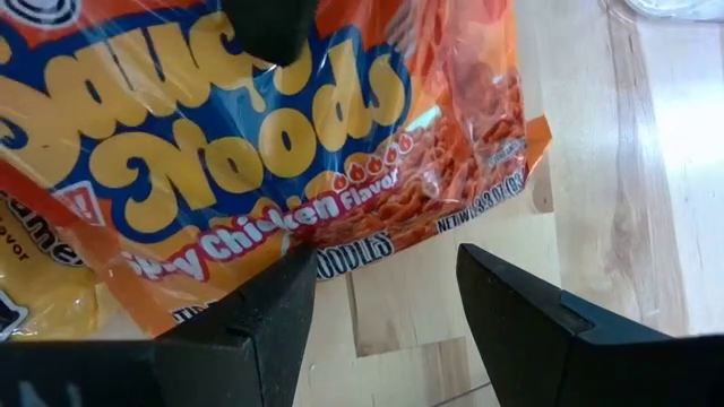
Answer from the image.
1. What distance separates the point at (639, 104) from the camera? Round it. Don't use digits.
Fifteen centimetres
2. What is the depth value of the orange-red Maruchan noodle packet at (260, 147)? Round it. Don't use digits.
Eight centimetres
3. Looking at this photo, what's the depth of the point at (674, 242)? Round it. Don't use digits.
Sixteen centimetres
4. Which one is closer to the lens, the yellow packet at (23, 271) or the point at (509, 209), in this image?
The yellow packet at (23, 271)
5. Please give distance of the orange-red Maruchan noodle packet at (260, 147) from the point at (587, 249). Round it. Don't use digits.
Fourteen centimetres
